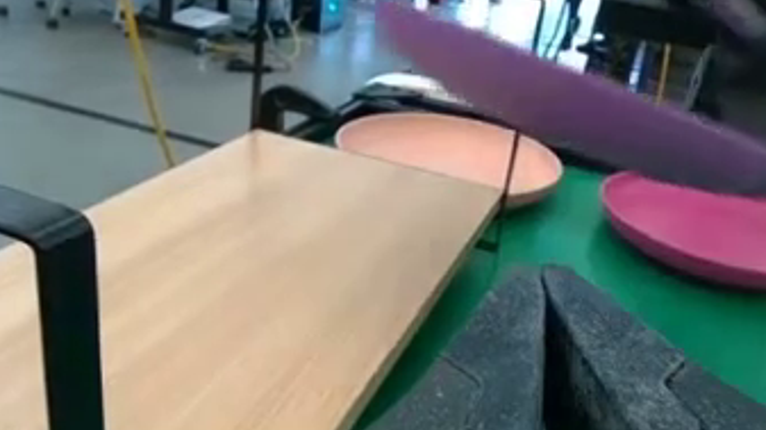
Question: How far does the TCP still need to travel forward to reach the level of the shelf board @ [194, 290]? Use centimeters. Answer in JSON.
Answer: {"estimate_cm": 20.5}

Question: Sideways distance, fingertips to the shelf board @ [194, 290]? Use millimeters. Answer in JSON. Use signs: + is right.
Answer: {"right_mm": -139}

